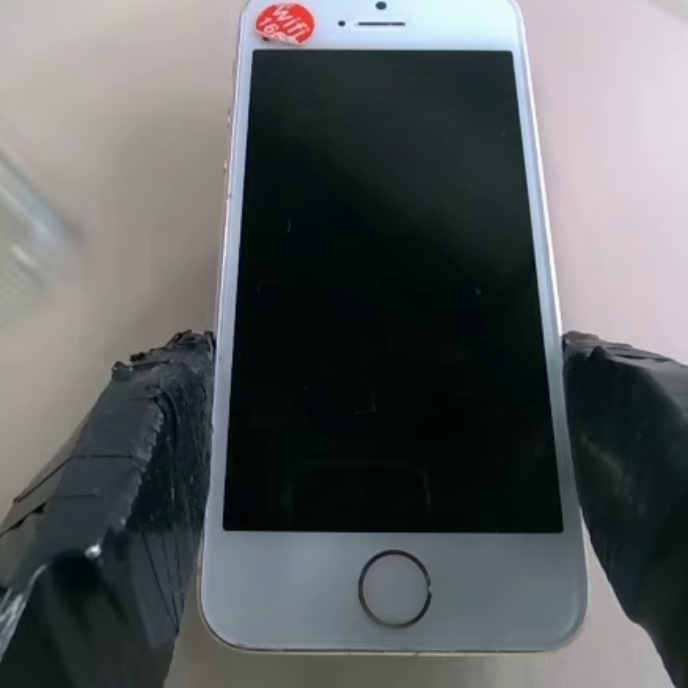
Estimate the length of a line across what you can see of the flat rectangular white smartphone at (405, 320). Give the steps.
True span: about 5.3 cm
Edges: (217, 320), (559, 320)
Apparent span = 559 - 217 = 342 px
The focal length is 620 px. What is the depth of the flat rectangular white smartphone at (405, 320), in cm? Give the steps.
Distance = focal length * true span / apparent span = 620 * 5.3 / 342 = 9.6 cm
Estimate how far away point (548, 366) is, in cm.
9.3
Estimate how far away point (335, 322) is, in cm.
9.8
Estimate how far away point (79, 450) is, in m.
0.066
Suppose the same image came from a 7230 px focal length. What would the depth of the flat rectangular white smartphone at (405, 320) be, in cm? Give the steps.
Distance = focal length * true span / apparent span = 7230 * 5.3 / 342 = 112.0 cm
